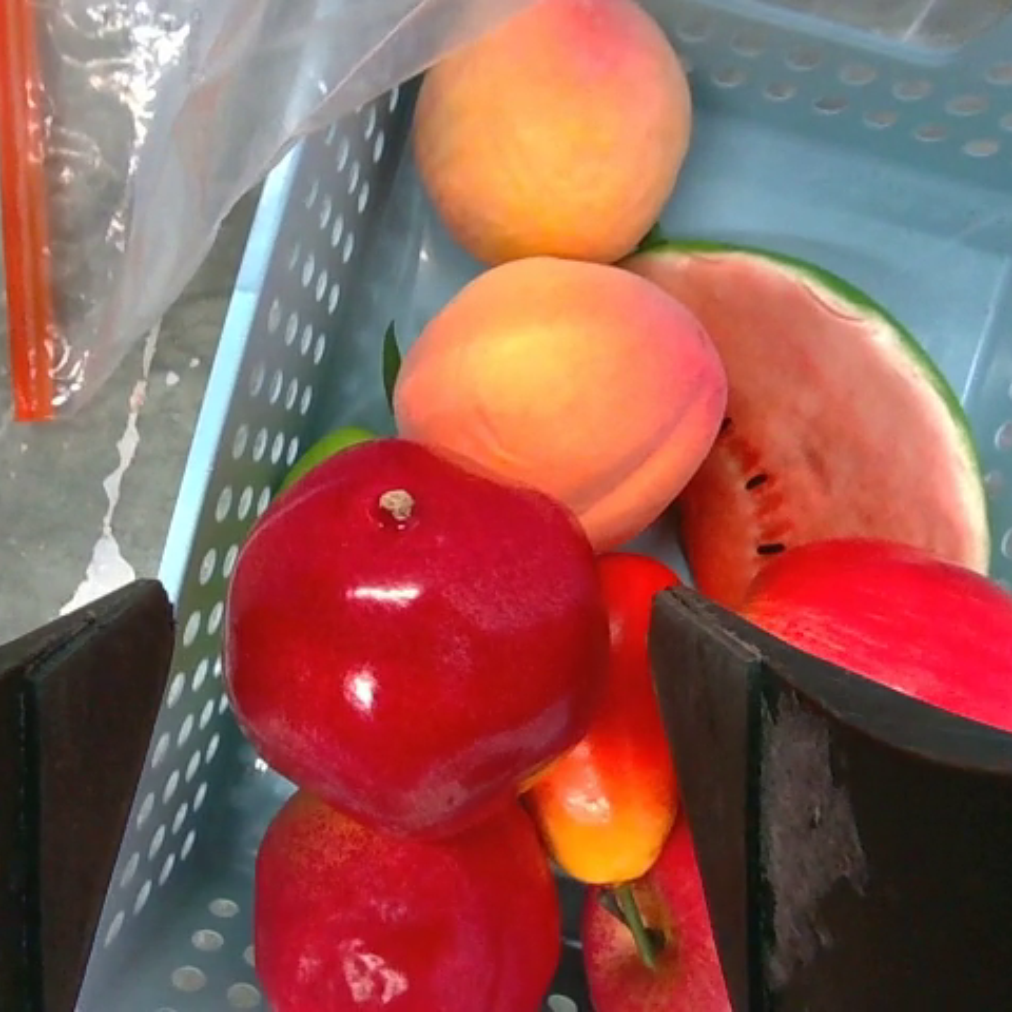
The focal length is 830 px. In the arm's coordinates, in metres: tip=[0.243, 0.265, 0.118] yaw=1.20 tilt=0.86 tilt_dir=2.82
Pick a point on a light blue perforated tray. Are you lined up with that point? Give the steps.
Light blue perforated tray: at (918, 159)
Where the gripper would land if lowered vertically: (422, 593)
Error right in the picture ≈ 0.136 m
Error up in the picture ≈ 0.115 m
Picture right, in the arm's axes = (cos(yaw), sin(yaw)) = (cos(1.20), sin(1.20)) = (0.362, 0.932)
Picture up, in the arm's axes = (-sin(yaw), cos(yaw)) = (-0.932, 0.362)
Move = error right · picture right + error up · picture up = 0.136 · (0.362, 0.932) + 0.115 · (-0.932, 0.362) = (-0.058, 0.168) m
Target = tip + move = (0.243, 0.265) + (-0.058, 0.168) = (0.185, 0.433) m
Length of the move = √((-0.058)² + 0.168²) = 0.178 m
Lined up (within 0.02 m)? 0.178 ≥ 0.02, so no
